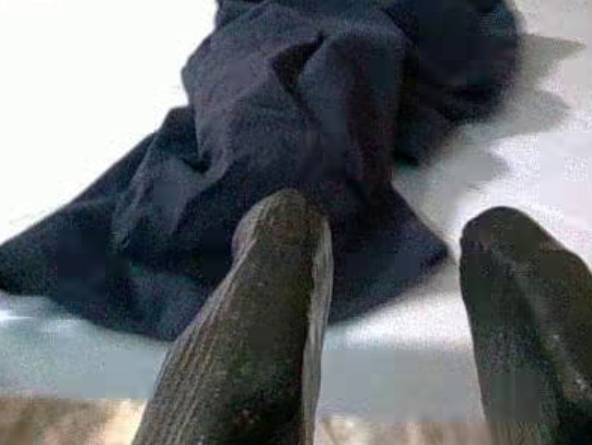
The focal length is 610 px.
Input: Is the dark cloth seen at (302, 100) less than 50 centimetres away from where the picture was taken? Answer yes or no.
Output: Yes.
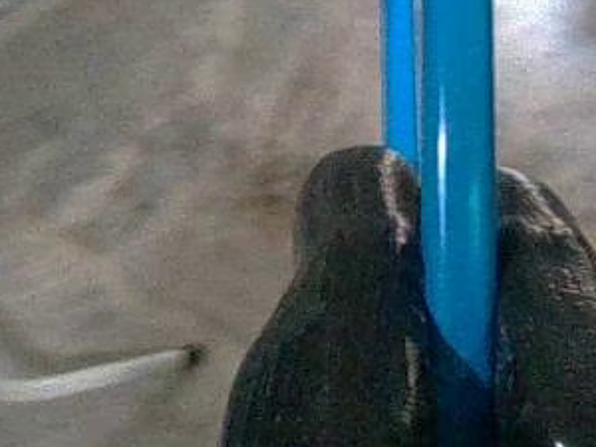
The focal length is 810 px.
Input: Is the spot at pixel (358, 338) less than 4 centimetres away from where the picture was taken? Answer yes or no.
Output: No.
